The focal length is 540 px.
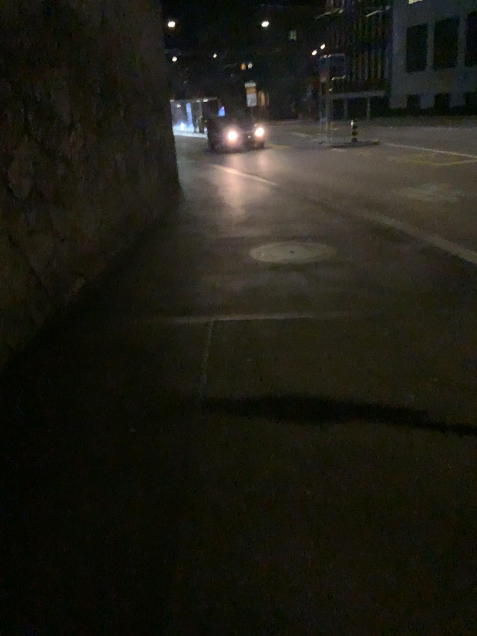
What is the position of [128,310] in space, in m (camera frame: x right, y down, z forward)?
(-0.91, -0.06, 4.49)

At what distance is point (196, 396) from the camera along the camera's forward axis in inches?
121

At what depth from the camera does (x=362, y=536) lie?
202cm

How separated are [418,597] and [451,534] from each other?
1.16 ft

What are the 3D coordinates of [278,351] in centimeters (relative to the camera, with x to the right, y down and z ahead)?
(27, 22, 362)

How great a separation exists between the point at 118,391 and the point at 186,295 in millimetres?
1782

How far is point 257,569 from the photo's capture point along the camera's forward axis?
1882 mm

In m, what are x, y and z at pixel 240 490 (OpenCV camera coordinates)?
(0.01, 0.72, 2.29)

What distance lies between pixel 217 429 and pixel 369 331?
1.62 m

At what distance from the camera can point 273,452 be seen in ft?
8.34

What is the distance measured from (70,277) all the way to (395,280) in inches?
115

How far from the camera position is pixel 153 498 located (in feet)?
7.41

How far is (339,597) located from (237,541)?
0.42m

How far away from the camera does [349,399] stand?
2987mm

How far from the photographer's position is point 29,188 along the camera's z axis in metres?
4.09

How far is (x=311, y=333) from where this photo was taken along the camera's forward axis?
388cm

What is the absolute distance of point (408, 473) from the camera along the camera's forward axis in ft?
7.76

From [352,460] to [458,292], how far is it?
2.65 m
